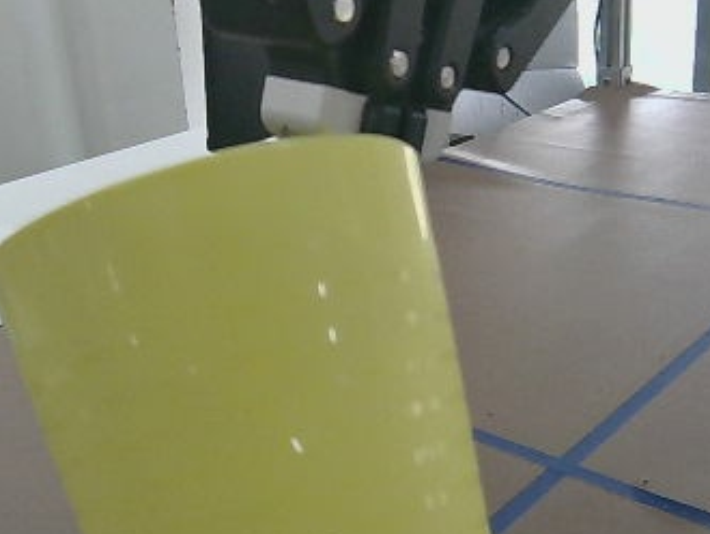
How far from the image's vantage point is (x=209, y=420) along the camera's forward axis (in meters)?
0.14

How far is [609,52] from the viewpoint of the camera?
1256 mm

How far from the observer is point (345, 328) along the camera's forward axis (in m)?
0.14

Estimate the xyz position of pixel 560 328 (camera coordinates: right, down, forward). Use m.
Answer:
(0.131, 0.039, 0.637)

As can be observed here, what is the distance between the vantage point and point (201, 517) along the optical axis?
142 mm

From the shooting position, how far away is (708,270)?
2.330 ft

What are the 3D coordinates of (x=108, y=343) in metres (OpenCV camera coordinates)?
(-0.034, 0.011, 0.139)

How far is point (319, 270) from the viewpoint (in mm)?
140

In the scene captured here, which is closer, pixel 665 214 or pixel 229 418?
pixel 229 418

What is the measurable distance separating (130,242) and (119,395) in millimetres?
22

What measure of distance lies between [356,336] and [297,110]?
2.13 inches

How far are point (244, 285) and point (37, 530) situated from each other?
380 mm

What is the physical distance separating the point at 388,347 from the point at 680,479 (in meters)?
0.37

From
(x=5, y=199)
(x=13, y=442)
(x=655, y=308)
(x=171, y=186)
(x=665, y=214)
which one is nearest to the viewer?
(x=171, y=186)

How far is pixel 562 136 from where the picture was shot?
1.06 metres

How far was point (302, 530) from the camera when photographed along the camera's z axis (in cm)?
14.6

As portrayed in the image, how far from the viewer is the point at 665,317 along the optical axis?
641 mm

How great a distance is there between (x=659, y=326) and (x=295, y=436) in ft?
1.73

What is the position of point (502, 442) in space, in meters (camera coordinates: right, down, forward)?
(0.076, 0.091, 0.518)

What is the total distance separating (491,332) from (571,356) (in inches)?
2.22

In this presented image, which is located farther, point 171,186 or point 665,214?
point 665,214

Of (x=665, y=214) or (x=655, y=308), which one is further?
(x=665, y=214)

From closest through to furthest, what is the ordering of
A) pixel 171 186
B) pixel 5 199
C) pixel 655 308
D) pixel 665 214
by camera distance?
pixel 171 186
pixel 655 308
pixel 665 214
pixel 5 199
